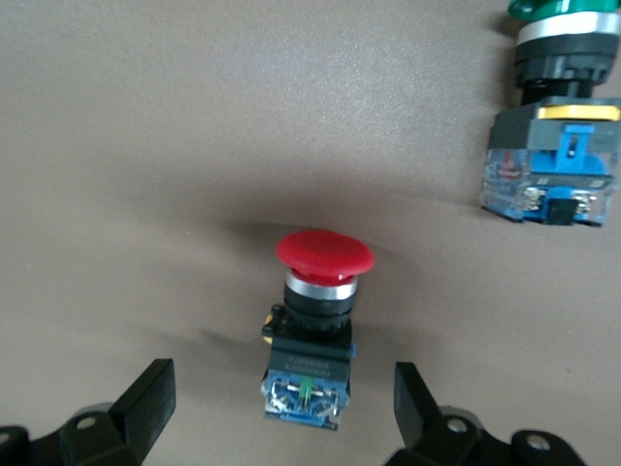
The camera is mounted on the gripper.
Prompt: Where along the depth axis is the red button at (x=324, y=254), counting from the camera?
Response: About 14.3 cm from the camera.

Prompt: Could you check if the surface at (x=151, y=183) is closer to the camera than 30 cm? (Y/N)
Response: Y

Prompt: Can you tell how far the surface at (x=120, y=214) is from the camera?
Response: Approximately 17.3 cm.

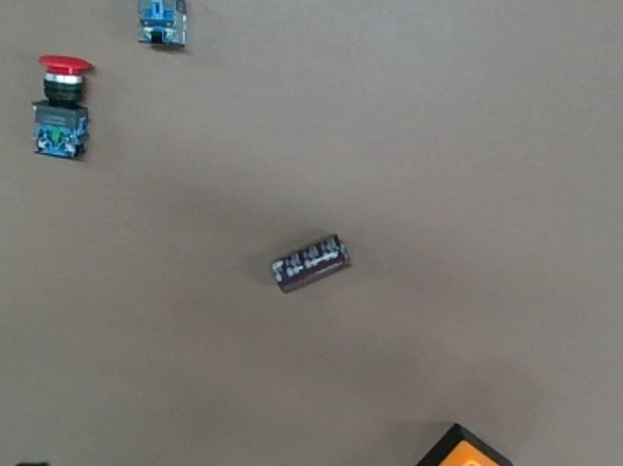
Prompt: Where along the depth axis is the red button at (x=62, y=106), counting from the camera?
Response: About 53.8 cm from the camera.

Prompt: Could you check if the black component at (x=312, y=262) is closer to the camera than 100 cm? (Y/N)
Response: Y

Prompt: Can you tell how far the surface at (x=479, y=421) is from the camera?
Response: Approximately 62.1 cm.

